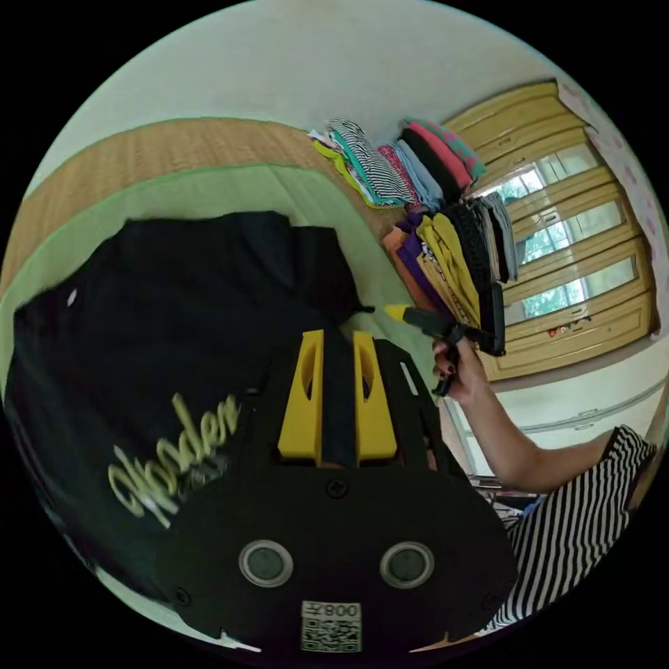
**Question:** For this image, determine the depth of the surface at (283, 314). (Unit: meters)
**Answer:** 0.249 meters.

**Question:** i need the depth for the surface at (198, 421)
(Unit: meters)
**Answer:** 0.163 meters.

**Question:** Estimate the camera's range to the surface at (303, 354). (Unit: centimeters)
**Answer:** 10.2 centimeters.

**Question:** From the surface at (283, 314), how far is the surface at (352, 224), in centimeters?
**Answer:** 30.5 centimeters.

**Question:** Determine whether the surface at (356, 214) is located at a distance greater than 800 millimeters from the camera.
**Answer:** Nope.

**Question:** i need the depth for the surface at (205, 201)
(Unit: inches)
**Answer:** 8.2 inches.

